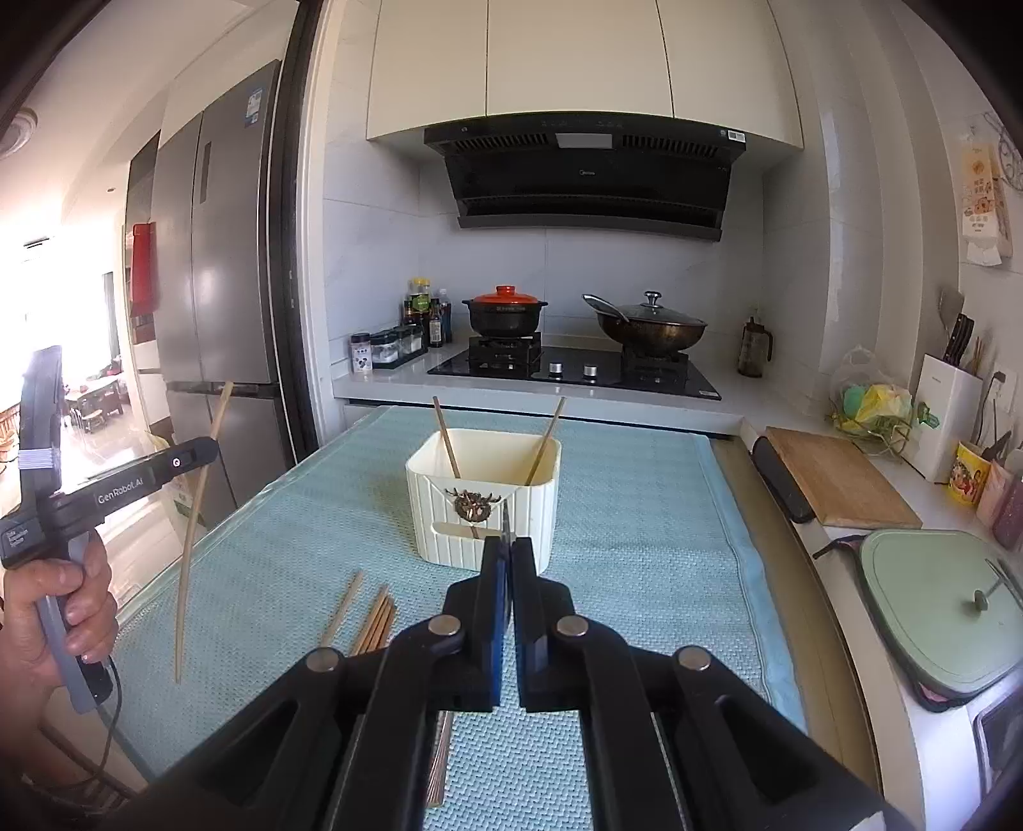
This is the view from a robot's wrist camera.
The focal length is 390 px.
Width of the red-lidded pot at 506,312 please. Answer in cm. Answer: about 20cm
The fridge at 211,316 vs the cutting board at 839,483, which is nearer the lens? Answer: the cutting board
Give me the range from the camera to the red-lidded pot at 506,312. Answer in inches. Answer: about 41in
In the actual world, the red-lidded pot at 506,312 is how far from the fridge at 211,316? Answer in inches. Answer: about 38in
